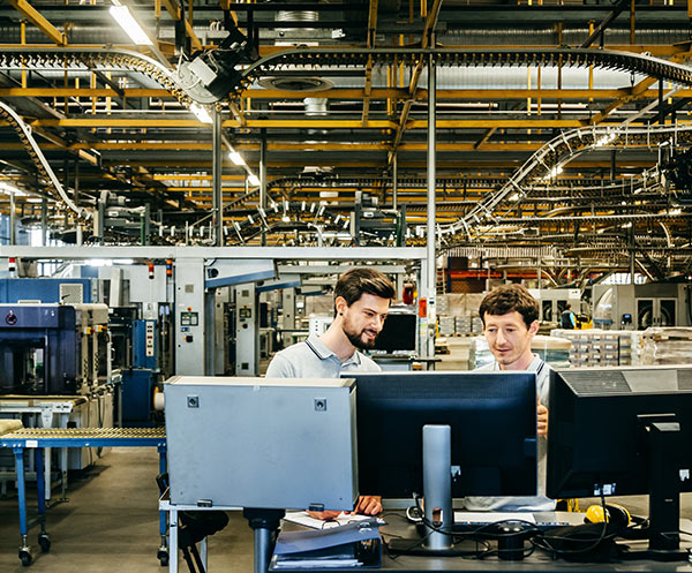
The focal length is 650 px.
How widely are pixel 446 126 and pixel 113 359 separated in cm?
506

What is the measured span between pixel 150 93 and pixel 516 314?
5466 mm

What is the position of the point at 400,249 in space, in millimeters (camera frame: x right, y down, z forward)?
(558, -376, 6633)

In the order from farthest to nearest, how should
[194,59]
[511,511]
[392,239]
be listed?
[392,239], [194,59], [511,511]

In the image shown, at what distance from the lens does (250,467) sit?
1.76 meters

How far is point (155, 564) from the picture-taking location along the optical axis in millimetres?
4359

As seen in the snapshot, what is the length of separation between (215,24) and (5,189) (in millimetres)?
7010

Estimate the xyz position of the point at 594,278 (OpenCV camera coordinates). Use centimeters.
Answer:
(1043, -34, 2731)

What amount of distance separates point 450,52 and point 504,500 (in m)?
3.85

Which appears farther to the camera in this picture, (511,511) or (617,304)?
(617,304)

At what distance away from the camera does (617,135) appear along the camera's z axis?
22.3 ft

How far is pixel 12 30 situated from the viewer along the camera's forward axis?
5.82m

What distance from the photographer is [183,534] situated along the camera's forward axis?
2574mm

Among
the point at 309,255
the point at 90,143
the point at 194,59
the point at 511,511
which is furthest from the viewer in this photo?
the point at 90,143

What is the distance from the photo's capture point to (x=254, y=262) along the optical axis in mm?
6809

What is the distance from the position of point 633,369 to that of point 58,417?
504 cm

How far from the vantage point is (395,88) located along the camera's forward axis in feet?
21.5

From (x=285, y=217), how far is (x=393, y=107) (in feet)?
7.29

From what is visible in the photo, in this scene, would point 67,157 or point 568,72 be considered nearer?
point 568,72

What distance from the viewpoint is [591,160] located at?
10.3 metres

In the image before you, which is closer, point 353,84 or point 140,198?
point 353,84

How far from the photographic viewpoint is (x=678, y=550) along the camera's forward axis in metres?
1.99

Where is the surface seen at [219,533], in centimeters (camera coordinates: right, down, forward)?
(-96, 187, 494)
